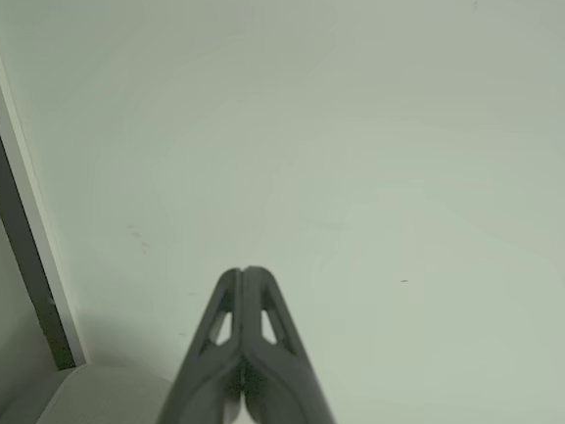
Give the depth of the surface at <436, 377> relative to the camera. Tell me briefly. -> Roughly 27.8 inches.
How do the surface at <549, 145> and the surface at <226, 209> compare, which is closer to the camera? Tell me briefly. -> Should be the surface at <549, 145>.
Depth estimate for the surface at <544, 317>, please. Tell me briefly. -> Maybe 25.2 inches.
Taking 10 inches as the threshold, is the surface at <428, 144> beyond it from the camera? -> Yes.
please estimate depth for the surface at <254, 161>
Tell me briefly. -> Depth: 25.0 inches.
